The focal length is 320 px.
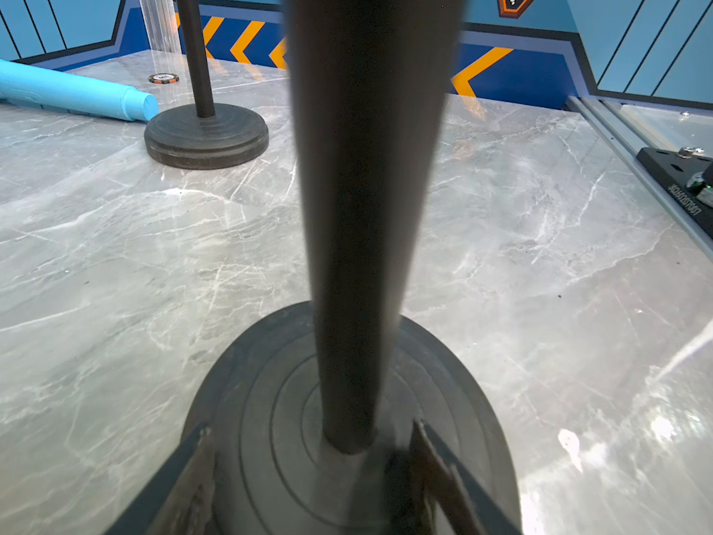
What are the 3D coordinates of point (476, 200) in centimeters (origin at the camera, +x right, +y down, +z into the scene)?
(9.3, -5.1, 27.5)

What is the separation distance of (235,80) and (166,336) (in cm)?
42.1

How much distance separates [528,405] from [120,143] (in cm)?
35.6

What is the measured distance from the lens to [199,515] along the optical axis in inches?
2.66

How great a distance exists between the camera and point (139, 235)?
18.9 centimetres

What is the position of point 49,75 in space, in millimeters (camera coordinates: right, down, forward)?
(-314, -185, 285)

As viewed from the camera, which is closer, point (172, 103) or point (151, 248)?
point (151, 248)

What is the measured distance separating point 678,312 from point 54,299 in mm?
340

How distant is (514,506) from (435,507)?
1.43 inches

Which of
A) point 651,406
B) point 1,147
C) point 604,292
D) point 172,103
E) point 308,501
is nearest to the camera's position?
point 308,501

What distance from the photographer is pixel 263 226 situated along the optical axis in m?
0.21

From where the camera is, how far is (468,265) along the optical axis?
0.704 feet

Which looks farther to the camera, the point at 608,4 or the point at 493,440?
the point at 608,4

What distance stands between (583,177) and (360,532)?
35.0 centimetres

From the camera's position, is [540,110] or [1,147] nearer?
[1,147]

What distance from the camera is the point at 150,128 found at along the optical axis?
26.4 centimetres

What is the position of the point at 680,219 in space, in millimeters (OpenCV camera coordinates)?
(251, -37, 291)

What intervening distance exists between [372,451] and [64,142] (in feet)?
1.17

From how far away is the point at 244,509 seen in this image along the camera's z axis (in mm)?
84

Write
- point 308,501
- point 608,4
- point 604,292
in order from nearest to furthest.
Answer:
point 308,501
point 604,292
point 608,4

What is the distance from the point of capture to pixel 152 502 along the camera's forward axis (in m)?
0.06

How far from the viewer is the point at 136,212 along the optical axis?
0.20 meters

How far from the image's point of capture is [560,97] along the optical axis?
0.55 meters
